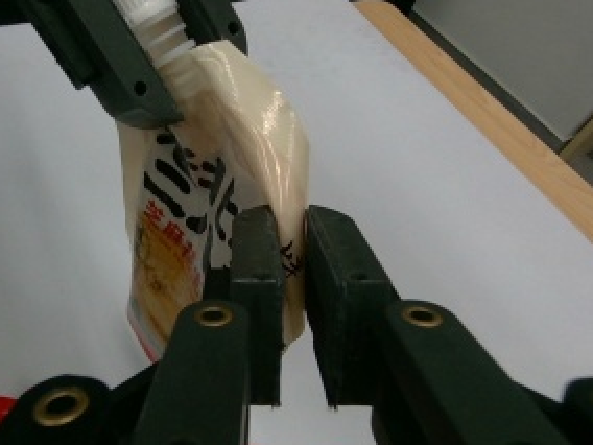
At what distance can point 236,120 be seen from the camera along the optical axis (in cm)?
8.9

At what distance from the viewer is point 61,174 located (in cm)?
31.1

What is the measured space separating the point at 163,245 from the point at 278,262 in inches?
3.31

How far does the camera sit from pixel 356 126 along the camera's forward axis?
41.1cm

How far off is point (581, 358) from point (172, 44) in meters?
0.334

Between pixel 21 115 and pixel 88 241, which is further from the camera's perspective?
pixel 21 115

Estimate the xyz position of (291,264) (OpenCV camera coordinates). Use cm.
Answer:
(-0.1, 0.9, 9.4)

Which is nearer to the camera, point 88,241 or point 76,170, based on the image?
point 88,241

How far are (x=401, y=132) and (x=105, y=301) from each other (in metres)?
0.291

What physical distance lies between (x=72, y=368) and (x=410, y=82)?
39.9 centimetres

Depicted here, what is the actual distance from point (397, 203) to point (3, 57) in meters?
0.360

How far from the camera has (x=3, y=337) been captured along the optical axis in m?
0.238

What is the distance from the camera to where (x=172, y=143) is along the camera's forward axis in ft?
0.366

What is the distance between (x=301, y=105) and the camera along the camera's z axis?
413 mm

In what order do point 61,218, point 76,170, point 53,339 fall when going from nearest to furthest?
1. point 53,339
2. point 61,218
3. point 76,170

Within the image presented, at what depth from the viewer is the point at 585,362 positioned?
31.7 centimetres

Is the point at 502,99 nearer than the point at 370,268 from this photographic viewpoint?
No

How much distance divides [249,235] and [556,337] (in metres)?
0.309

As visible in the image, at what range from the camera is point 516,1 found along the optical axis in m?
1.374

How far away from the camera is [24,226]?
0.280m

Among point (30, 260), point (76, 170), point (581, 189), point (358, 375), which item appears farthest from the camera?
point (581, 189)

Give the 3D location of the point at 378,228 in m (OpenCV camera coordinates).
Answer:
(0.060, 0.005, 0.347)

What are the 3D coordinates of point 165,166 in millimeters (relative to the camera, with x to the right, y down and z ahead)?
(-36, -15, 121)
